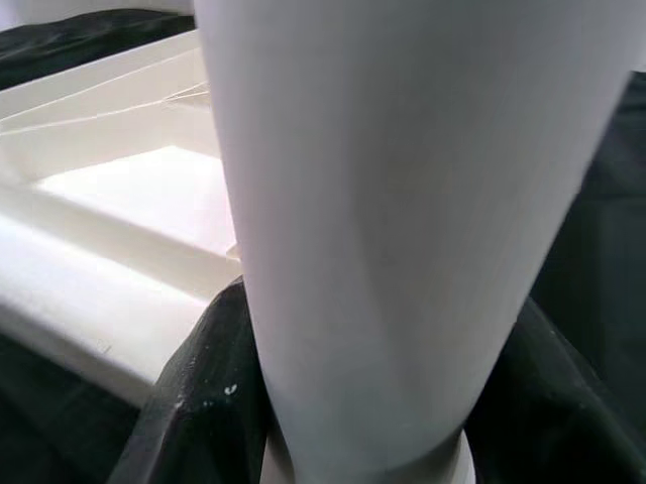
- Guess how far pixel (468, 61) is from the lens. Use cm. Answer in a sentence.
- From where the picture was taken, pixel (468, 61) is about 4.0 centimetres away.
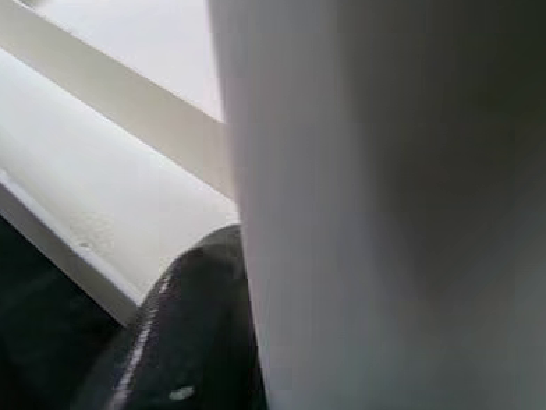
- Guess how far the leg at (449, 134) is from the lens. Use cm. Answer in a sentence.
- From where the picture was taken, the leg at (449, 134) is about 4.8 centimetres away.
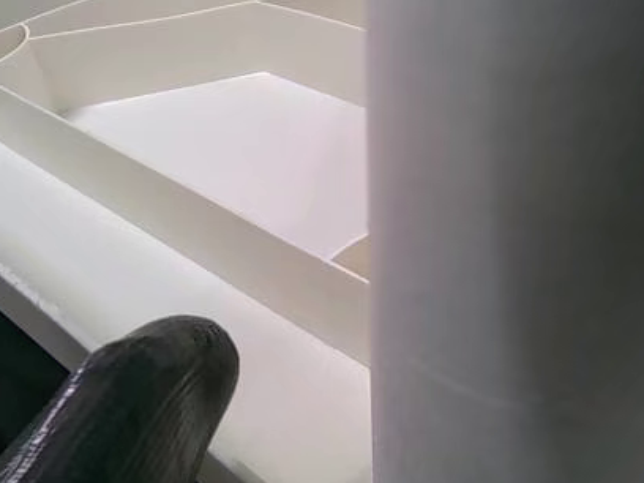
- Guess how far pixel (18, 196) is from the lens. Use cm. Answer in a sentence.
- From where the picture was taken, pixel (18, 196) is about 20.2 centimetres away.
